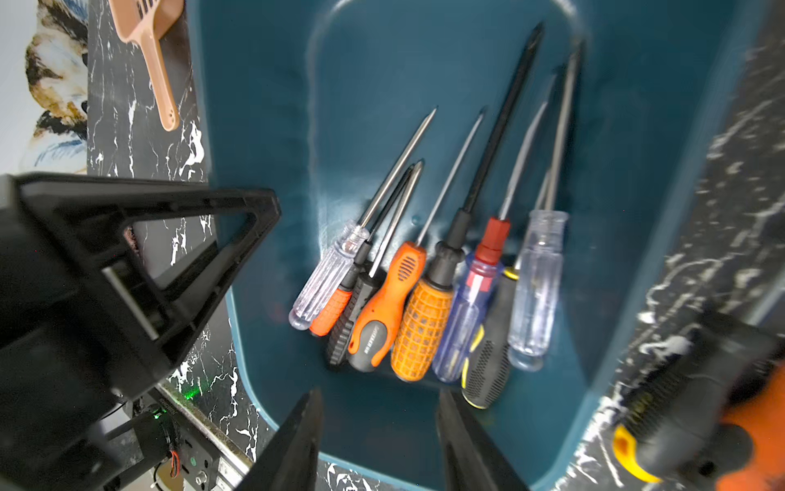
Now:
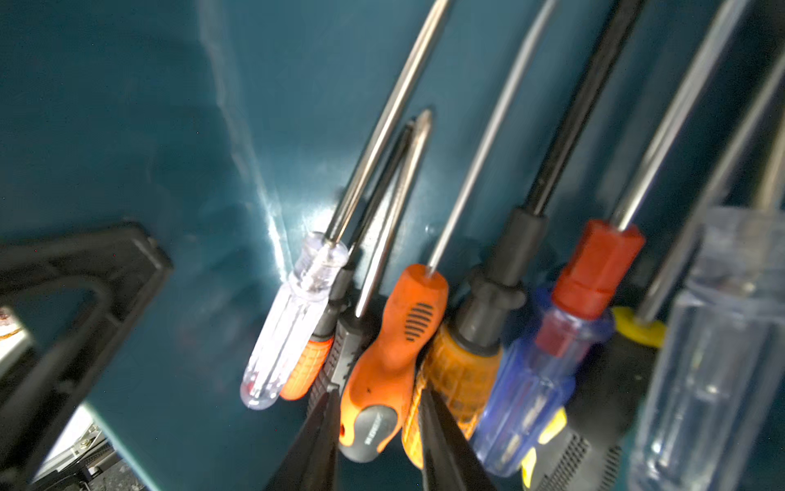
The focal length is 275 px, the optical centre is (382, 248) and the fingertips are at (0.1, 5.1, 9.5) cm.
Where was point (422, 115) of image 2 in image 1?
[418, 163]
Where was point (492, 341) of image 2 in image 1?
[447, 283]
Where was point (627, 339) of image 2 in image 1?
[507, 277]
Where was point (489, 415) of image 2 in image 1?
[444, 334]
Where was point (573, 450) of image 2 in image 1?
[486, 348]
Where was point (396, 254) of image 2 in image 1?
[396, 240]
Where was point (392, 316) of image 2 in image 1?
[391, 271]
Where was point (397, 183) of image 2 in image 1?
[400, 199]
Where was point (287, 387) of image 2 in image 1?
[318, 322]
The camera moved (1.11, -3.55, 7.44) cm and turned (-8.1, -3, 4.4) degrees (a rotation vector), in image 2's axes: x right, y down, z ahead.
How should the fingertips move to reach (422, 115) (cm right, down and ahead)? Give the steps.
Match in image 1: (418, 163)
Lens distortion: small
With the camera's turn undone = (418, 163) rotated by (8.1, 3, -4.4) degrees = (427, 114)
Disparity in x = 427 − 422 = 5 px, too small to triangulate
Estimated depth ≈ 8.2 cm
Right of the camera ≈ 1.2 cm
Down from the camera ≈ -3.7 cm
Offset = (right, down, depth) − fingertips = (1.2, -3.7, 8.2) − (0.1, 5.1, 9.5) = (1.1, -8.8, -1.3) cm
Between the fingers? no
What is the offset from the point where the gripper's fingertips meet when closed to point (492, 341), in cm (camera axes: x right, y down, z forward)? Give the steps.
Match in image 1: (447, 283)
Lens distortion: small
With the camera's turn undone = (447, 283) rotated by (8.1, 3, -4.4) degrees = (463, 239)
Disparity in y = 239 − 341 = -102 px
Pixels from centre = 239 − 248 = -9 px
Depth = (focal length × move down − pixels from centre × move ahead) ÷ disparity = (275 × (-3.55) − (-9) × 7.44) ÷ (-102) = (-976.25 − (-66.96)) ÷ (-102) = -909.29 ÷ (-102) = 8.9 cm
Right of the camera ≈ 3.6 cm
Down from the camera ≈ 2.8 cm
Offset = (right, down, depth) − fingertips = (3.6, 2.8, 8.9) − (0.1, 5.1, 9.5) = (3.5, -2.3, -0.6) cm
Between the fingers? no
